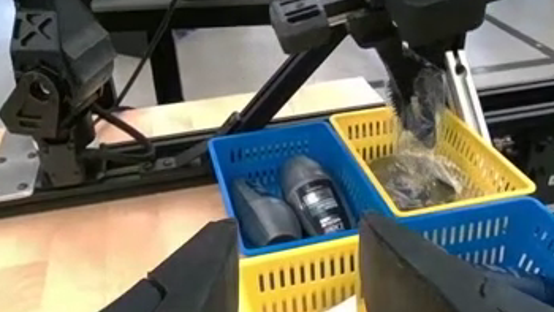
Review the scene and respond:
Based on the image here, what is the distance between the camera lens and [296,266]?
34.1cm

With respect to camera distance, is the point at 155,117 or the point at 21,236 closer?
the point at 21,236

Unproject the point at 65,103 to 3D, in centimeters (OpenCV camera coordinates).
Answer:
(-17.9, -4.4, 42.1)

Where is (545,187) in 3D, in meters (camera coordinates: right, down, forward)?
(0.303, 0.036, 0.598)

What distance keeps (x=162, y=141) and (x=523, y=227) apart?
13.33 inches

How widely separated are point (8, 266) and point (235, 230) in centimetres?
38.5

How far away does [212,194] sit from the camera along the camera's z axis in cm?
48.6

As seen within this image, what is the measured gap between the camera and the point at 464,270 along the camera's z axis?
0.079 m

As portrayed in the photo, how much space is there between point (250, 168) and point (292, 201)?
6.6cm

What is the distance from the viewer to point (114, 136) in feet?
1.786

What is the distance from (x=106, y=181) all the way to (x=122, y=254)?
0.086 meters

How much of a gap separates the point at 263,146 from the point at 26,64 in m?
0.212

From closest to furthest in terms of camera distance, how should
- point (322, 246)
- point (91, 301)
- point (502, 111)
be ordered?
point (322, 246) < point (91, 301) < point (502, 111)

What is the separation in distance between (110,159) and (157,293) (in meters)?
0.453

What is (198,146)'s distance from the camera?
0.502 meters

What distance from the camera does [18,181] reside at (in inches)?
18.46

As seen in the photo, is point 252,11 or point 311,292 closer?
point 311,292

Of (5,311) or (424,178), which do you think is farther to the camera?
(424,178)

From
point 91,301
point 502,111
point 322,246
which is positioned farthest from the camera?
point 502,111

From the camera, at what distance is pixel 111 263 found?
412mm

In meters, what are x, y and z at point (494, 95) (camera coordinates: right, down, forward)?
(0.244, -0.068, 0.589)

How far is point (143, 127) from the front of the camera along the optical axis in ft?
1.895

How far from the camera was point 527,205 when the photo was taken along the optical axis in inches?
14.86
